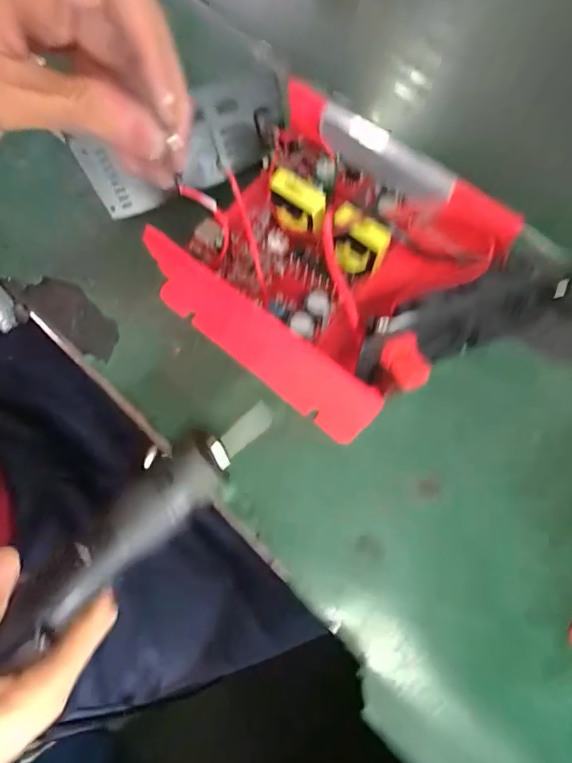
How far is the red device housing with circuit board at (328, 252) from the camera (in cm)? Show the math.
Edge pixels: (145, 225), (377, 416)
Actual span ≈ 18.9 cm
Span in pixels = √((377 - 145)² + (416 - 225)²) = 301 px
Focal length ≈ 390 px
Distance from the camera = focal length × actual span / span in pixels = 390 × 18.9 / 301 = 24.5 cm
